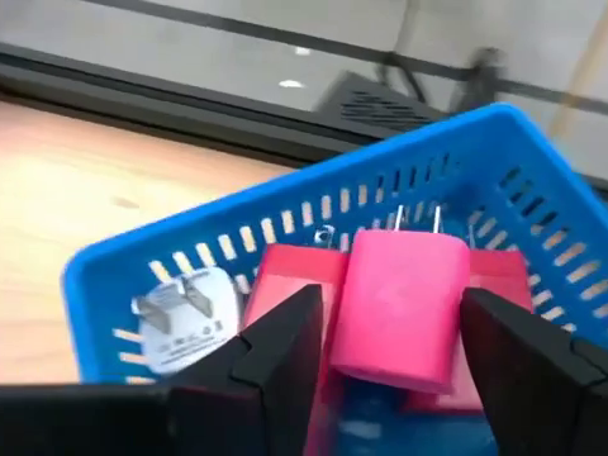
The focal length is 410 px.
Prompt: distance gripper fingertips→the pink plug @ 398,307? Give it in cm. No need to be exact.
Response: Around 2 cm, I'd say.

